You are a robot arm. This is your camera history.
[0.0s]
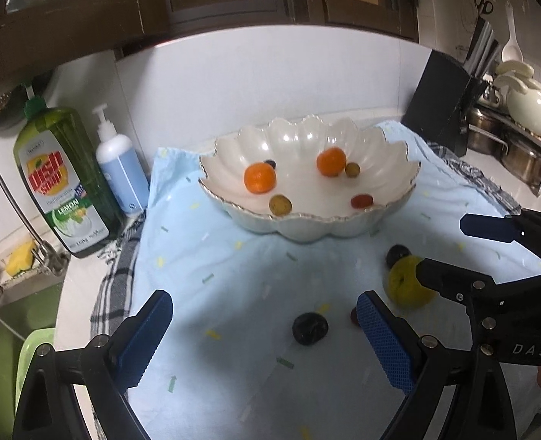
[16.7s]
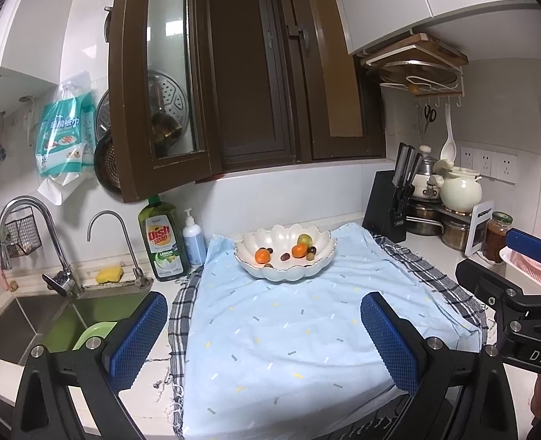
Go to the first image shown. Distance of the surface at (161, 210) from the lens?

12.9 inches

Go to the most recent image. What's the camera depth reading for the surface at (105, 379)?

1.8 inches

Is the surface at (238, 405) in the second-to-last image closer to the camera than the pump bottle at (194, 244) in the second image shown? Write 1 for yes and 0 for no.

1

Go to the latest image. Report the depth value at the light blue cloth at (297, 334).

15.9 inches

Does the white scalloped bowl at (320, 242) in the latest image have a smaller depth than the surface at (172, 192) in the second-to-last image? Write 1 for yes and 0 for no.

0

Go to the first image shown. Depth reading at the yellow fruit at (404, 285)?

6.6 inches

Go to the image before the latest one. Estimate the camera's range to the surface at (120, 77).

10.0 inches

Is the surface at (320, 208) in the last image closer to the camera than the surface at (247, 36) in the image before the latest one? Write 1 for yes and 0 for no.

0

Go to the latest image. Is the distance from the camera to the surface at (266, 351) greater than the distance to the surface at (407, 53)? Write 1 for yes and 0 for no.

0

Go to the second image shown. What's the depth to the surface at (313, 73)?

28.7 inches

